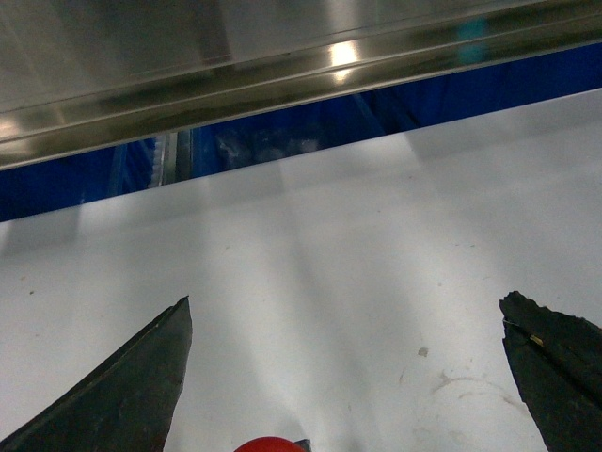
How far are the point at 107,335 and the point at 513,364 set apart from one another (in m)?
0.23

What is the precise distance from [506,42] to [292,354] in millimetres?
230

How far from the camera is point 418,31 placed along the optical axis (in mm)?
231

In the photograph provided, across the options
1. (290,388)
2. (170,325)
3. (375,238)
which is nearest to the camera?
(170,325)

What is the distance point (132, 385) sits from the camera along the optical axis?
7.6 centimetres

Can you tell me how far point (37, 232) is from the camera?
0.28 metres

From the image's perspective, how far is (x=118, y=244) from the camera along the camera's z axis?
0.27 m

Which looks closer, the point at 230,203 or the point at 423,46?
the point at 423,46

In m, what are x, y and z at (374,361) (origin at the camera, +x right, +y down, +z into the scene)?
(0.037, 0.070, 0.213)

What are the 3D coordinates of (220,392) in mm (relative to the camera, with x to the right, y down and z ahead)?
(-49, 86, 210)

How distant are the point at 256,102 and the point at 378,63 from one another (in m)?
0.08

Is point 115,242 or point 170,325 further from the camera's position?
point 115,242

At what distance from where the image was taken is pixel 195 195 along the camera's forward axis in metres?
0.29

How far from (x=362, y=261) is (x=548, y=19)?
18.8cm

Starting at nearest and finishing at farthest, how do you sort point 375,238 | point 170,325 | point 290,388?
point 170,325, point 290,388, point 375,238

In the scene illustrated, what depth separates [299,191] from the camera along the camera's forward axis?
28.4cm

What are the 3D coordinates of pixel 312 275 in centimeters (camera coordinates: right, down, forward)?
(0.2, 2.6, 24.5)

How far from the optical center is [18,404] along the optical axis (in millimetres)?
216

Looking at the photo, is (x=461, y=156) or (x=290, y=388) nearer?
(x=290, y=388)

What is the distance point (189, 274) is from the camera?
252mm

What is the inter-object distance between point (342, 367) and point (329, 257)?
71 millimetres

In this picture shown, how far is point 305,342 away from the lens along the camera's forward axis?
0.728 ft

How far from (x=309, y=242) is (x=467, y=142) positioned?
0.504ft
